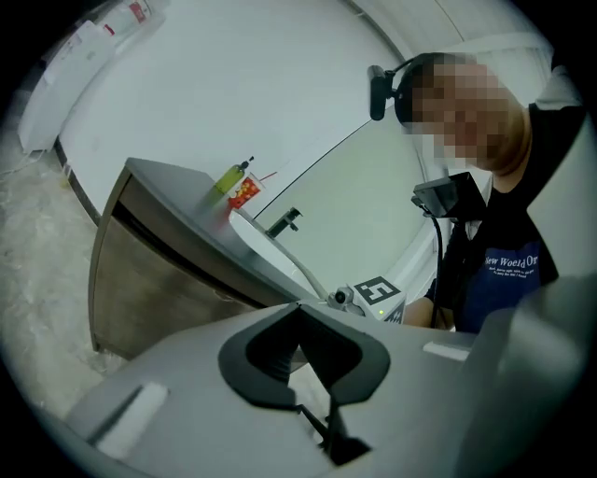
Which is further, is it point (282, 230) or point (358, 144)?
point (358, 144)

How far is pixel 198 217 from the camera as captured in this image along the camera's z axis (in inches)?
7.73

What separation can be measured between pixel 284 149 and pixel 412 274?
2.732 meters

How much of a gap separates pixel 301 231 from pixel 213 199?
0.718 metres

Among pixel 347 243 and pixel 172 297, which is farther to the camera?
pixel 347 243

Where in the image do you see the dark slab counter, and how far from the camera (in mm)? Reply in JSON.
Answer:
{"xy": [177, 202], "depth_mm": 169}

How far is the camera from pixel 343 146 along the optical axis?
0.912 metres

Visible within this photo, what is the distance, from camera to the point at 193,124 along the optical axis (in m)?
0.473

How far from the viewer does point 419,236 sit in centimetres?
161.4

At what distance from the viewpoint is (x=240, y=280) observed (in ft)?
0.756

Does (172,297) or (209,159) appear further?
(209,159)

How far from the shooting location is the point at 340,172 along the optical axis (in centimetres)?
96.7

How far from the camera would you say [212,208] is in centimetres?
28.7

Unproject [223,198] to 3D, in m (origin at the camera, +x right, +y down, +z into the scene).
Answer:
(-0.268, -0.138, 0.462)

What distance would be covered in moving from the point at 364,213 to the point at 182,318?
131.6cm

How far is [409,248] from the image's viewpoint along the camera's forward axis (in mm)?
1611

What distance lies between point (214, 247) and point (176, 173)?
0.682 ft

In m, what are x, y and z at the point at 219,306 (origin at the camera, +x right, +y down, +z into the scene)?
(-0.158, 0.141, 0.246)
